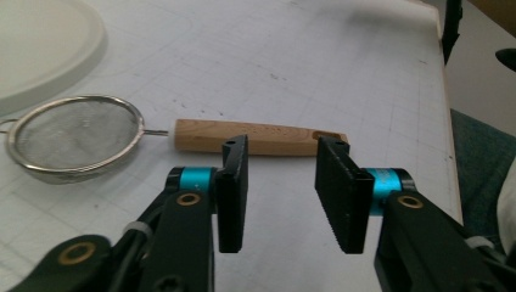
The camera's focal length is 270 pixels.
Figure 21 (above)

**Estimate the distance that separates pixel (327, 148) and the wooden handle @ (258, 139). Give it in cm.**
The estimated distance from the wooden handle @ (258, 139) to pixel (327, 148) is 8.1 cm.

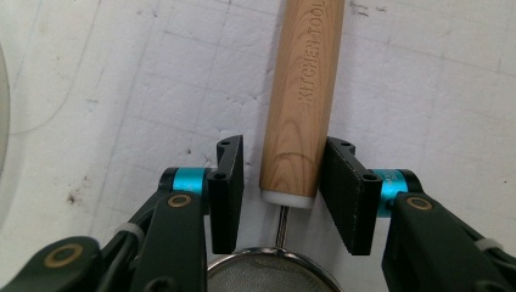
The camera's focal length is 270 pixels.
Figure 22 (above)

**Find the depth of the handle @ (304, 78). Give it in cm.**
The picture puts the handle @ (304, 78) at a depth of 9.5 cm.

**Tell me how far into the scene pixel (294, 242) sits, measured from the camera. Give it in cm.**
Pixel (294, 242) is at a depth of 10.6 cm.

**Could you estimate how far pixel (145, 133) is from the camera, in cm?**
Relative to the camera, pixel (145, 133) sits at a depth of 11.0 cm.

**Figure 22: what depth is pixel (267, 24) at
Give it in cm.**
The camera depth at pixel (267, 24) is 11.4 cm.

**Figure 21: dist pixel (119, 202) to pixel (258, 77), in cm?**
The vector from pixel (119, 202) to pixel (258, 77) has a length of 16.0 cm.

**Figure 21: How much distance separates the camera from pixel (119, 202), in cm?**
The distance between the lens and pixel (119, 202) is 14.5 cm.

